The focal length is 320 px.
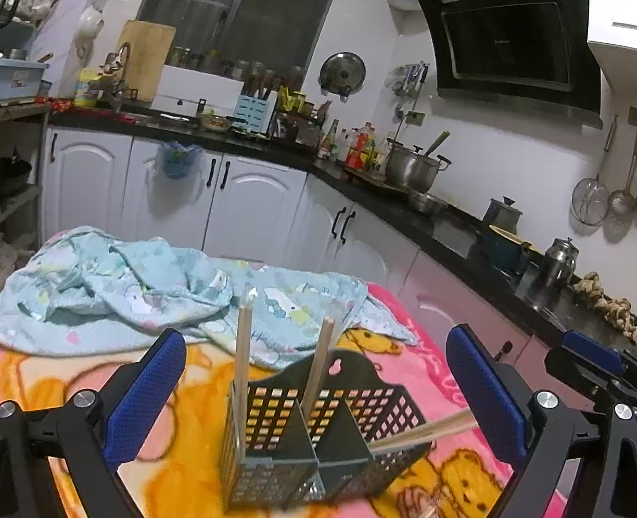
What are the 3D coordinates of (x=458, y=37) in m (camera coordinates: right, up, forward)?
(0.643, 0.987, 1.090)

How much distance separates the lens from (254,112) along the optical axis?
1.725 meters

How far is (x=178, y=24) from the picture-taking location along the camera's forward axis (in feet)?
4.700

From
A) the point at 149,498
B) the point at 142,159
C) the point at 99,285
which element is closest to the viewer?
the point at 149,498

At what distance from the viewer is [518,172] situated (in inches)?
42.21

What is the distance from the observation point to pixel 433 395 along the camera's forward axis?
0.476m

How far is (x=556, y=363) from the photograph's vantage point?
137 mm

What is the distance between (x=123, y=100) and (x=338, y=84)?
4.268 feet

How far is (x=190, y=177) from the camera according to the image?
1279mm

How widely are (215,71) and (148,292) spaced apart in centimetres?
166.3

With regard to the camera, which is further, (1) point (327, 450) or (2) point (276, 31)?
(2) point (276, 31)

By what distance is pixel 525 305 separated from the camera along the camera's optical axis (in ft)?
1.656

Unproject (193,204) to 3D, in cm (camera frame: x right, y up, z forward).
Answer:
(-55.6, 24.1, 134.2)

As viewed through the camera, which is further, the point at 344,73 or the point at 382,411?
the point at 344,73

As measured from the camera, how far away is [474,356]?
92 mm

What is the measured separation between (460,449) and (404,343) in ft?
0.851

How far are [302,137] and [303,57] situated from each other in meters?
0.558

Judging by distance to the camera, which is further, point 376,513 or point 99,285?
point 99,285

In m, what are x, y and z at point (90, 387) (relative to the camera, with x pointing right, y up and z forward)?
(-0.262, -0.152, 0.281)

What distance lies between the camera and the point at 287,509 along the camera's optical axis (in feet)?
0.799

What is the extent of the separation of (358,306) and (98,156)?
1.204 m

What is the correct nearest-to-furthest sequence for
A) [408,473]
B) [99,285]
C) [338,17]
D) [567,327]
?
1. [408,473]
2. [99,285]
3. [567,327]
4. [338,17]

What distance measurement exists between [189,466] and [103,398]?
26.4 cm
